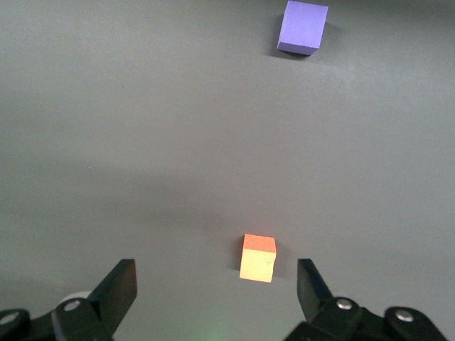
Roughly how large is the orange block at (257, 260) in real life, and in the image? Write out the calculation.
Real span ≈ 8.2 cm
Opposite edges: (255, 280), (261, 236)
Span in the image = √((261 − 255)² + (280 − 236)²) = 44 px
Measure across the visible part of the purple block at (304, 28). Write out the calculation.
Real span ≈ 6.2 cm
Opposite edges: (282, 24), (322, 32)
Span in the image = √((322 − 282)² + (32 − 24)²) = 41 px
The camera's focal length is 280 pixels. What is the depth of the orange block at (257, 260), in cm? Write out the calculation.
Distance = focal length × real span ÷ span in the image = 280 × 8.2 ÷ 44 = 52.2 cm
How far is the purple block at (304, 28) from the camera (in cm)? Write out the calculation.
Distance = focal length × real span ÷ span in the image = 280 × 6.2 ÷ 41 = 42.3 cm
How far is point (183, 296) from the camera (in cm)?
59.8
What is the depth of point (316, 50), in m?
0.436
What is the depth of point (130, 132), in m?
0.532
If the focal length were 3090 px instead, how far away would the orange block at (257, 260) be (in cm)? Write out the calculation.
Distance = focal length × real span ÷ span in the image = 3090 × 8.2 ÷ 44 = 575.9 cm
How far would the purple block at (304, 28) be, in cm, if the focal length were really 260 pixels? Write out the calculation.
Distance = focal length × real span ÷ span in the image = 260 × 6.2 ÷ 41 = 39.3 cm
